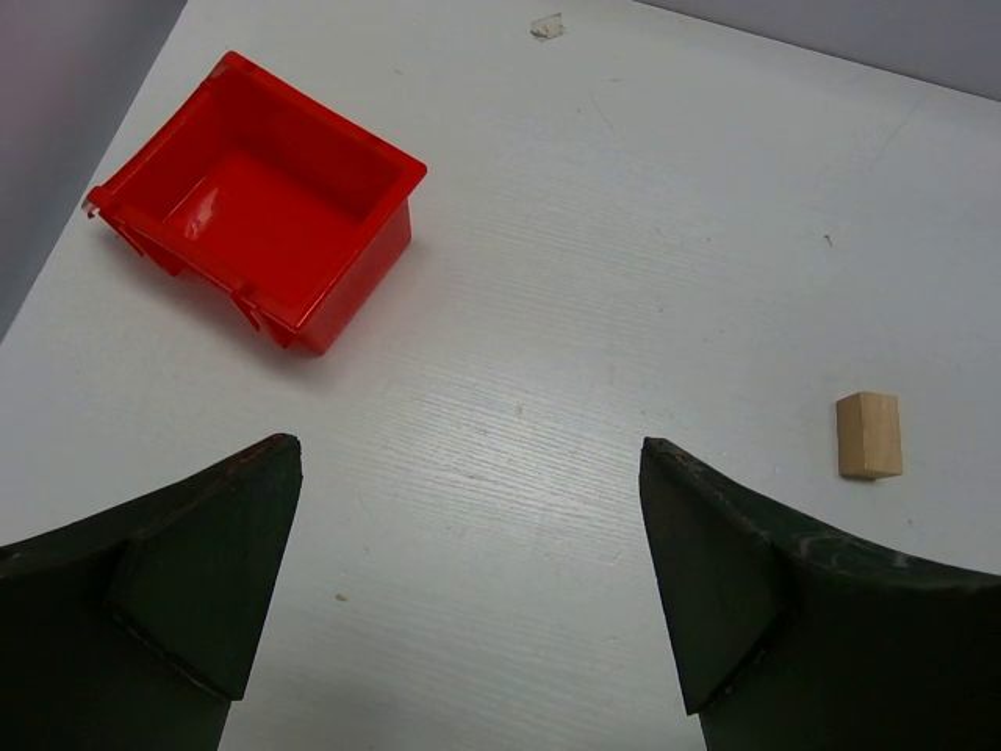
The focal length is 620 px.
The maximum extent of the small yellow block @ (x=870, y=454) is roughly 52 mm.
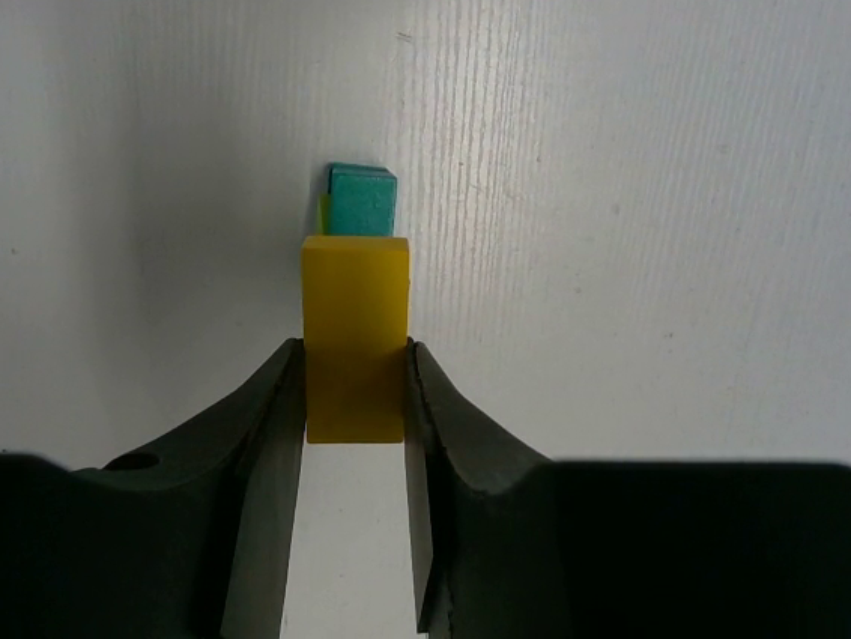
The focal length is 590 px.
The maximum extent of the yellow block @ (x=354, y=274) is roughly 53 mm.
